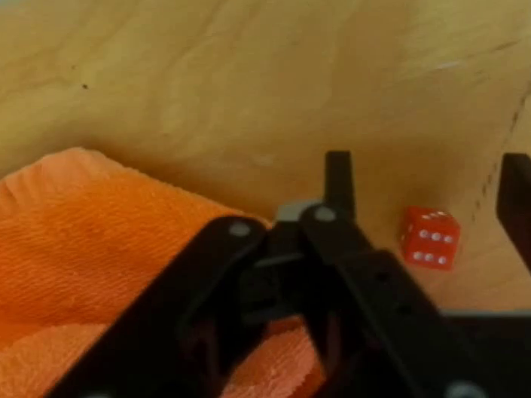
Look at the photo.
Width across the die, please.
0.018 metres
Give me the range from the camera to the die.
0.169 metres
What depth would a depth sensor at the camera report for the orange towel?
0.171 metres
